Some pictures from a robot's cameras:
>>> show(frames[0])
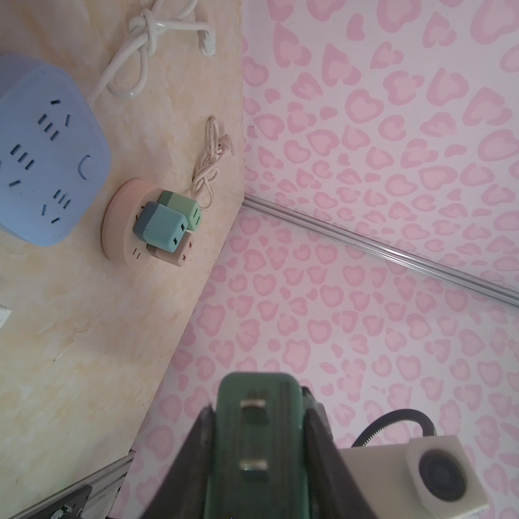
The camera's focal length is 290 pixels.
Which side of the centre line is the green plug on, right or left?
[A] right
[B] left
[B] left
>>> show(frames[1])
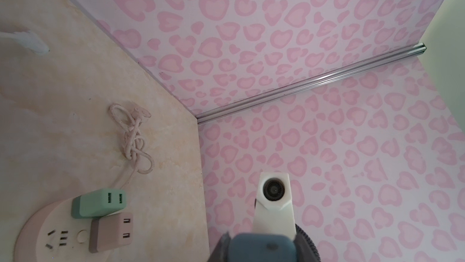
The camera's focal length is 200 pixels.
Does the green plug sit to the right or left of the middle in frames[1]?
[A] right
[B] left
[B] left
